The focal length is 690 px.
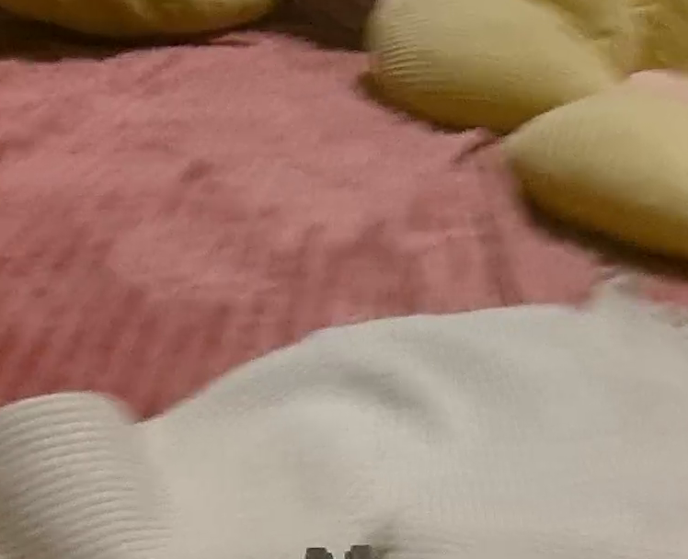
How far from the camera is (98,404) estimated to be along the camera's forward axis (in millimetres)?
183

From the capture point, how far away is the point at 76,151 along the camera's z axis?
37.7 cm

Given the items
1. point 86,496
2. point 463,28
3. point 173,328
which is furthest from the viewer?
point 463,28

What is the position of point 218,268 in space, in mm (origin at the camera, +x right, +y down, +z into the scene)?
(-54, -6, 295)

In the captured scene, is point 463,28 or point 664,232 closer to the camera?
point 664,232

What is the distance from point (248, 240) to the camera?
0.317 metres

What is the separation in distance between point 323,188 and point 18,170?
0.170m

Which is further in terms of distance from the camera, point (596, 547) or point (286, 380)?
point (286, 380)

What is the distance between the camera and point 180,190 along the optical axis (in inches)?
13.71

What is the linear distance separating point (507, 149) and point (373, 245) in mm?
121

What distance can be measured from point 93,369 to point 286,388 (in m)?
0.073

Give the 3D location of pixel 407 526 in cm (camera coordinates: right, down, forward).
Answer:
(1.8, 6.7, 17.9)

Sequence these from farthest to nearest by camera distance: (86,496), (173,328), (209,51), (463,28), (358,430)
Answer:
1. (209,51)
2. (463,28)
3. (173,328)
4. (358,430)
5. (86,496)

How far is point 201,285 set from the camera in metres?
0.283

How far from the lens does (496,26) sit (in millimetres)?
457

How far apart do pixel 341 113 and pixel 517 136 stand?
0.131 metres

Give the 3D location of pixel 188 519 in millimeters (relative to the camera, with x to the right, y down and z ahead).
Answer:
(-42, 63, 173)

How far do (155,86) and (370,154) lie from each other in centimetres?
17.7

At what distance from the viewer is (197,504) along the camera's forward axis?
179 mm

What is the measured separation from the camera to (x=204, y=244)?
310 mm

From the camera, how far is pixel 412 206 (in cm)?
35.6

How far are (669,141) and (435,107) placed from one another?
163 mm

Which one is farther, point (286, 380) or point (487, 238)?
point (487, 238)
